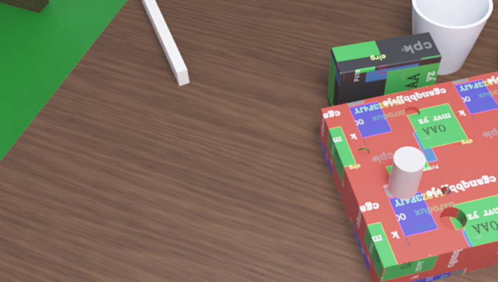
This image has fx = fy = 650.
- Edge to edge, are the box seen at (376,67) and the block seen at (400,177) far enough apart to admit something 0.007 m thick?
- Yes.
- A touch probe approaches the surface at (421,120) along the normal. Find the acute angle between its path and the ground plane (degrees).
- Around 90 deg.
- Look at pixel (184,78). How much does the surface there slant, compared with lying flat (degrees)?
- Around 90 deg.
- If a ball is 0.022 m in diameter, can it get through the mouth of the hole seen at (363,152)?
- No.
